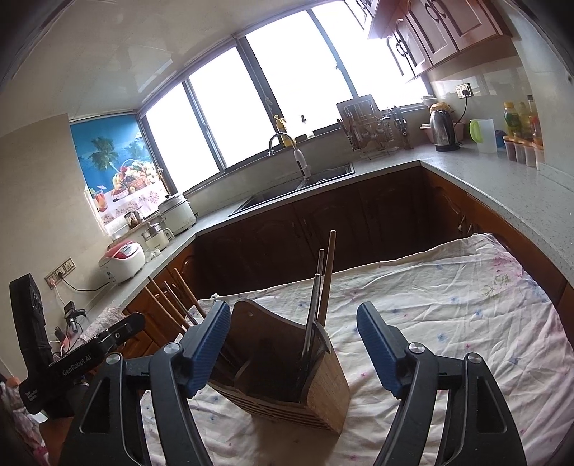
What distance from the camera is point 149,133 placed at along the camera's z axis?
1.80 meters

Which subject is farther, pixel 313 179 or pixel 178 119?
pixel 178 119

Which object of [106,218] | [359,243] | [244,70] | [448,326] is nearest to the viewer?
[448,326]

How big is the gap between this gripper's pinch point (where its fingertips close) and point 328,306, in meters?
0.30

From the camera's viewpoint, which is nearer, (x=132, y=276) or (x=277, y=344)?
(x=277, y=344)

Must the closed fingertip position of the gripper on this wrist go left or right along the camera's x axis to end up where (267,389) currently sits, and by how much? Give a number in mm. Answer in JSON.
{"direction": "left", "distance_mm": 25}

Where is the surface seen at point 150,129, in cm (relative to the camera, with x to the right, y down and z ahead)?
(-153.7, -126.7, 180.2)

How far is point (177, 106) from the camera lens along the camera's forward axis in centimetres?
166.9

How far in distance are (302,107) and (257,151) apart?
55.5 cm

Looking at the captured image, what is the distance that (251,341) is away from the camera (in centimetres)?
22.5

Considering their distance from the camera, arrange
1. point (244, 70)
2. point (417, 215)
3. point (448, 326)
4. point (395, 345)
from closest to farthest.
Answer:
point (395, 345) → point (448, 326) → point (417, 215) → point (244, 70)

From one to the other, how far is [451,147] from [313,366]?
1.22 m

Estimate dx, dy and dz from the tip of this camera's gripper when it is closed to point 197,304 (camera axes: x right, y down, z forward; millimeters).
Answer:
(-118, 36, 121)

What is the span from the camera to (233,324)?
0.744 feet

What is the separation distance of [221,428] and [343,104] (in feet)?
5.31

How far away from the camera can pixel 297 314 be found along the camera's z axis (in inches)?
16.68

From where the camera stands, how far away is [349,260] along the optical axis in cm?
128.5

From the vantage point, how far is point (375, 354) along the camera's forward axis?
8.7 cm

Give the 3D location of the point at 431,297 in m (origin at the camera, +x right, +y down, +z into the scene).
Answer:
(0.237, 0.088, 0.316)

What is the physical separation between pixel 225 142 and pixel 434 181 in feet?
5.72

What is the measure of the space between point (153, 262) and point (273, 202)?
832 mm

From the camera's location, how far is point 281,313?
0.44m

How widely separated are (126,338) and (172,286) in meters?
1.14

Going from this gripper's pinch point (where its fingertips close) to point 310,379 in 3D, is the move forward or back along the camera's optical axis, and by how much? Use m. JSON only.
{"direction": "forward", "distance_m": 0.025}

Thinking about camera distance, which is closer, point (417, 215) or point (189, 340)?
point (189, 340)

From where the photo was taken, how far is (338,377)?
199 mm

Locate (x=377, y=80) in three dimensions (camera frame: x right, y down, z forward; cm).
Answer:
(67.3, -130.1, 128.3)
